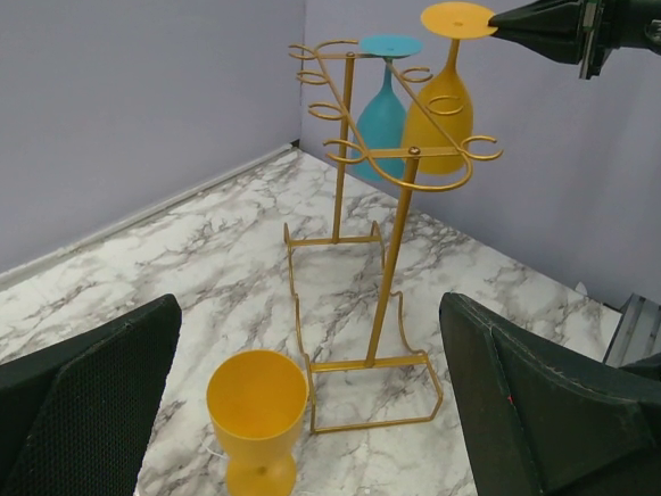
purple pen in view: Nope.
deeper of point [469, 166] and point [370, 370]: point [370, 370]
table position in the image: [200, 470]
